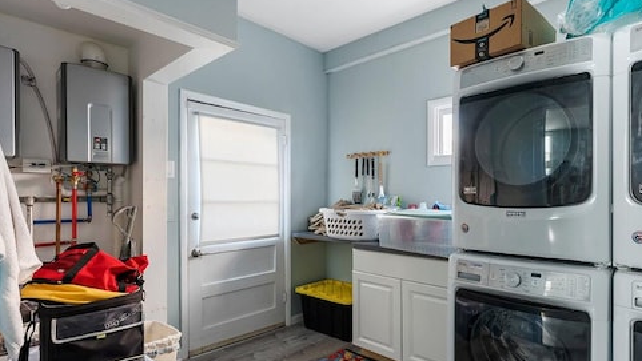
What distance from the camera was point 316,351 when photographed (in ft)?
9.03

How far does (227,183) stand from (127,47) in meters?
1.13

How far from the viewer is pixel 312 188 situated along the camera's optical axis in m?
3.59

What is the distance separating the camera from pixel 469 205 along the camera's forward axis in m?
1.54

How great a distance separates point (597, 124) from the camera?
46.3 inches

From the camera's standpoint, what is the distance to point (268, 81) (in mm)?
3288

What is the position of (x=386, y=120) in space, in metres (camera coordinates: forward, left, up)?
(3.18, -0.60, 0.53)

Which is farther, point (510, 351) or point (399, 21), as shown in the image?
point (399, 21)

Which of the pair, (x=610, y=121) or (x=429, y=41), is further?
(x=429, y=41)

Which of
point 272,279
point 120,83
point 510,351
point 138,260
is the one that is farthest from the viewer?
point 272,279

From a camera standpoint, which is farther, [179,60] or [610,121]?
[179,60]

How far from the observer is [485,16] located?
5.00 feet

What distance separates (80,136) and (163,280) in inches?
37.5

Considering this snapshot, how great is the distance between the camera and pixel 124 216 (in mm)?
2414

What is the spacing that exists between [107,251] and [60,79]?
1.04 m

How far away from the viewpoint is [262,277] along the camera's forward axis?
3190 mm

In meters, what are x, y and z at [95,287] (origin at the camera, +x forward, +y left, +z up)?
(1.58, 0.93, -0.45)

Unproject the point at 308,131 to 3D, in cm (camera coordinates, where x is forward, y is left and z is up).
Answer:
(359, 10, 48)

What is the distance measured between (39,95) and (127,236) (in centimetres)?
90

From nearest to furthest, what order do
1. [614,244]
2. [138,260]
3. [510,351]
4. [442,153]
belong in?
[614,244], [510,351], [138,260], [442,153]

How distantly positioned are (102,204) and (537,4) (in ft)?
10.1

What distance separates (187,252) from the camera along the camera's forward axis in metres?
2.78

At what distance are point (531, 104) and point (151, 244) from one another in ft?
7.32
